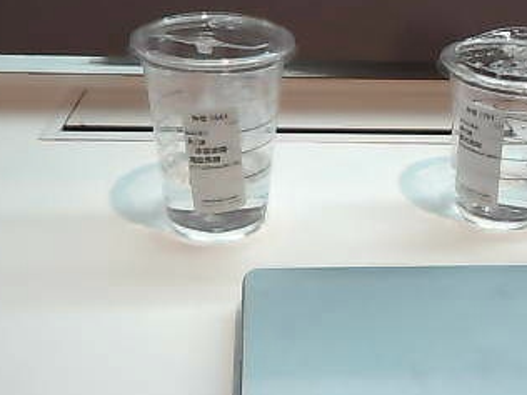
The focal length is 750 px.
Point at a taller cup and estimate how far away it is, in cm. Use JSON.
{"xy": [212, 64], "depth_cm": 41.4}
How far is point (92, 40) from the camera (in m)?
0.73
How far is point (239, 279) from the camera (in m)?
0.44
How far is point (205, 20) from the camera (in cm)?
46.9
